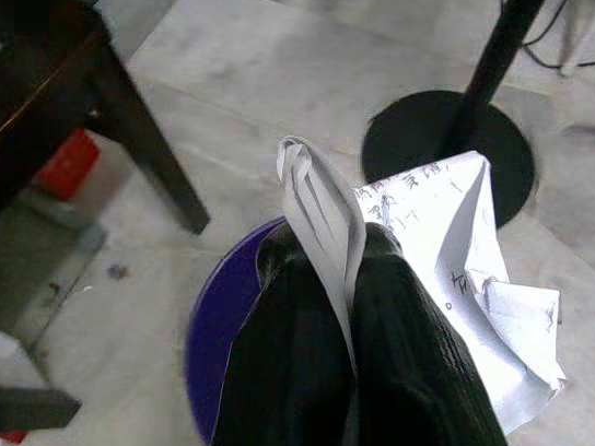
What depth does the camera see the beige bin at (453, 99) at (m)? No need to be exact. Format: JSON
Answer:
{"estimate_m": null}
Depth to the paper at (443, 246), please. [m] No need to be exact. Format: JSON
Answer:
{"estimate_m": 0.12}
